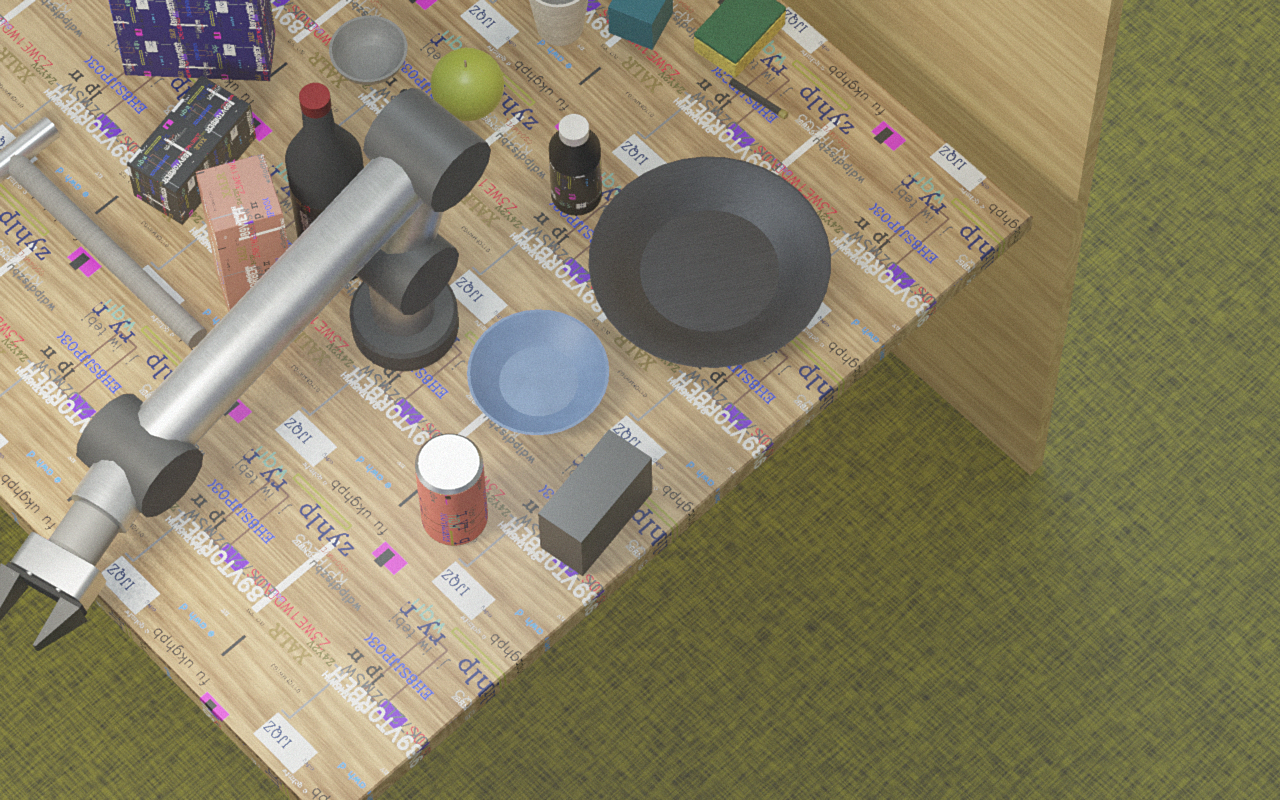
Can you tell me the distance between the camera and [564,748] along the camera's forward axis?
4677 mm

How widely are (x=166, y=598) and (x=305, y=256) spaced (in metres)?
0.377

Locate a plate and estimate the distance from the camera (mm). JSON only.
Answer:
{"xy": [709, 262], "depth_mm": 4202}

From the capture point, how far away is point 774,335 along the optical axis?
4.147 meters

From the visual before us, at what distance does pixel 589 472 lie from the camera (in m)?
4.011

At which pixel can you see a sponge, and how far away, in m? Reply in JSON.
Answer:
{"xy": [738, 32], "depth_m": 4.295}

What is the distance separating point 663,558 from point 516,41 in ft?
2.421

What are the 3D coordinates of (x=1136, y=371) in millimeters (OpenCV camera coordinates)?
(589, -34, 4894)

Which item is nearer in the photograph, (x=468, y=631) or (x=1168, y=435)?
(x=468, y=631)

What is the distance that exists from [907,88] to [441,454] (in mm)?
749

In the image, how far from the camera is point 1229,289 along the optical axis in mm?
4945

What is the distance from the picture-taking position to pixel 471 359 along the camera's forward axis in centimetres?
413.0

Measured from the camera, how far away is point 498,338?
4.149 m

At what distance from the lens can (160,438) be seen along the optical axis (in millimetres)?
3938

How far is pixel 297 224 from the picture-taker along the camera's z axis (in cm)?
413.0

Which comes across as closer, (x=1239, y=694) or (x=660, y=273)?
(x=660, y=273)

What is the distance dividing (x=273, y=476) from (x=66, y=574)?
27.6 cm

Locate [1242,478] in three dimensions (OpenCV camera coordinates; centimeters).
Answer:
(70.5, 9.2, 482.8)

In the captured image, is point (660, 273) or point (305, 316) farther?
point (660, 273)
